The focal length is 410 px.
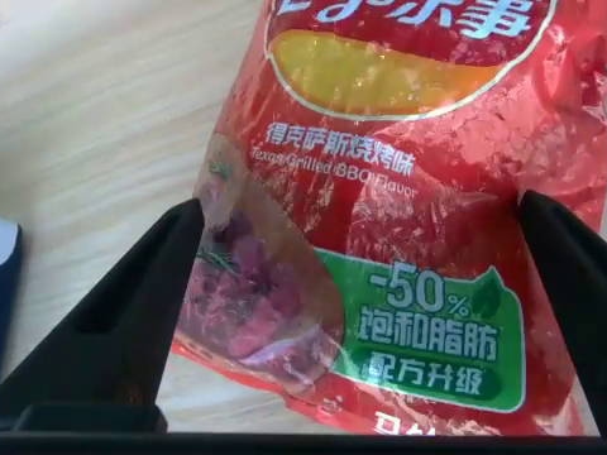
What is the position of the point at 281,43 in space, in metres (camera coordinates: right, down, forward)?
(-0.007, -0.056, 0.127)

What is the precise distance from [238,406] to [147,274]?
10.1 cm

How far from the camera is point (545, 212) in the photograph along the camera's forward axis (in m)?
0.103

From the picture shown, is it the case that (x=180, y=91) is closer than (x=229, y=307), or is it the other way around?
(x=229, y=307)

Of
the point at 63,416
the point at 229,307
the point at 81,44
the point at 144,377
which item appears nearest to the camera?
the point at 63,416

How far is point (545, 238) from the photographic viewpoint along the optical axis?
102 mm

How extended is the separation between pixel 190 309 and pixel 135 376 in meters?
0.044

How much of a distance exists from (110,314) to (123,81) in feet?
0.771

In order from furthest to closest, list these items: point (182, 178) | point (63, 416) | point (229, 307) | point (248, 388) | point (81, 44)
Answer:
point (81, 44)
point (182, 178)
point (248, 388)
point (229, 307)
point (63, 416)

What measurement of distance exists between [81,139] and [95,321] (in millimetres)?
227

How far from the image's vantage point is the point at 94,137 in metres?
0.269

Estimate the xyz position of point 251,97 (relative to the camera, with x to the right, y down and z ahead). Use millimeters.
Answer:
(-16, -40, 130)

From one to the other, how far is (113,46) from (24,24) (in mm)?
116

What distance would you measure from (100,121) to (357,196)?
225mm

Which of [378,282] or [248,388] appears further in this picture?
[248,388]

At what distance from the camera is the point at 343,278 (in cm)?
10.7

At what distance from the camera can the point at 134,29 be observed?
0.292m

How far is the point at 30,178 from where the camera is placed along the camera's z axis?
278 mm

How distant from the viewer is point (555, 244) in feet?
0.319

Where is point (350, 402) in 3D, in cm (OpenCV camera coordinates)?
(1.3, 4.6, 10.8)

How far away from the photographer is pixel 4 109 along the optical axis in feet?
1.051

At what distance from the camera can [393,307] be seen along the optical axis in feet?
0.342

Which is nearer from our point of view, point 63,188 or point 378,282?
point 378,282
